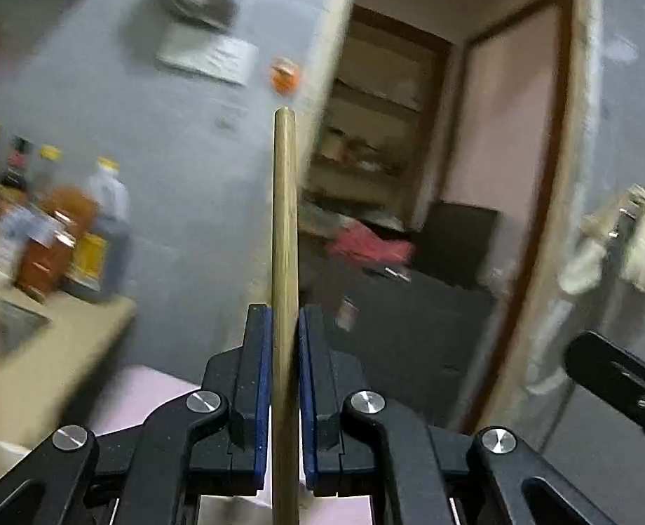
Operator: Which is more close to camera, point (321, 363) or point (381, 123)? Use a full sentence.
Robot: When point (321, 363) and point (381, 123) are compared by distance to the camera, the closer is point (321, 363).
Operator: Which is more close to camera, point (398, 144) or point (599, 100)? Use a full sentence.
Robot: When point (398, 144) and point (599, 100) are compared by distance to the camera, the closer is point (599, 100).
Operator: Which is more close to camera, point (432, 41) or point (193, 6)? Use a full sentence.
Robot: When point (432, 41) and point (193, 6) are compared by distance to the camera, the closer is point (193, 6).
